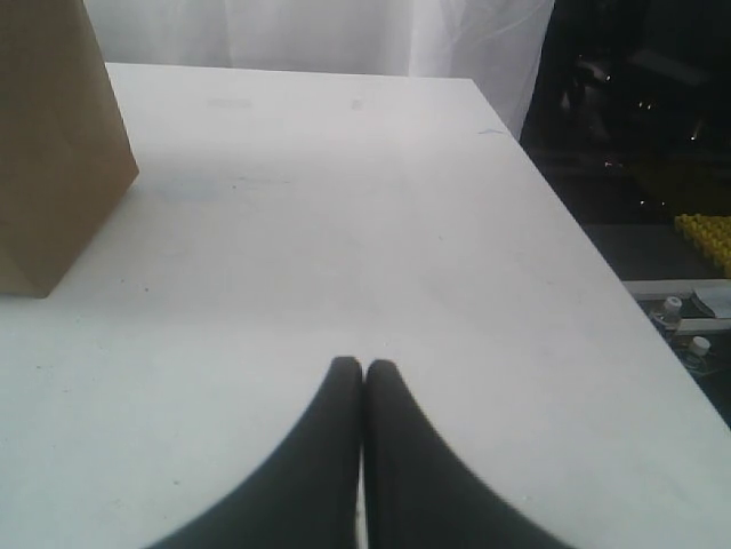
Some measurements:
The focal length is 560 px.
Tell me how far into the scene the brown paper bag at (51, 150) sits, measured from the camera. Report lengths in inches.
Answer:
approximately 12.6 in
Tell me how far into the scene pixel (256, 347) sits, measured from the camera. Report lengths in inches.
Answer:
approximately 13.2 in
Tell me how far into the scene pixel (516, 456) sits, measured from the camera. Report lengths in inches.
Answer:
approximately 11.4 in
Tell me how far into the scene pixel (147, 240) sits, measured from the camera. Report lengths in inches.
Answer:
approximately 16.1 in
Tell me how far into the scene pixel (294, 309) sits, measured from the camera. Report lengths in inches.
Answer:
approximately 14.3 in
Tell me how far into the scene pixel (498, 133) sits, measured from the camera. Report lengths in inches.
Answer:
approximately 23.8 in
